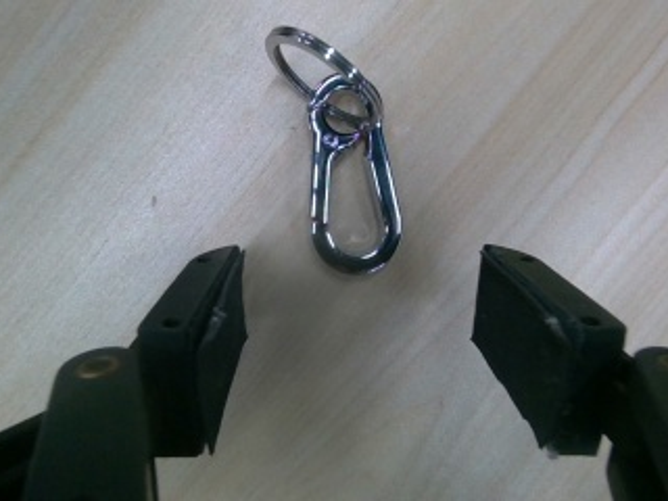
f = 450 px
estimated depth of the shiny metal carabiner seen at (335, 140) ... 11 centimeters
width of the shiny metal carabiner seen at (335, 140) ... 2 centimeters
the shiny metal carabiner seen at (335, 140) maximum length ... 5 centimeters
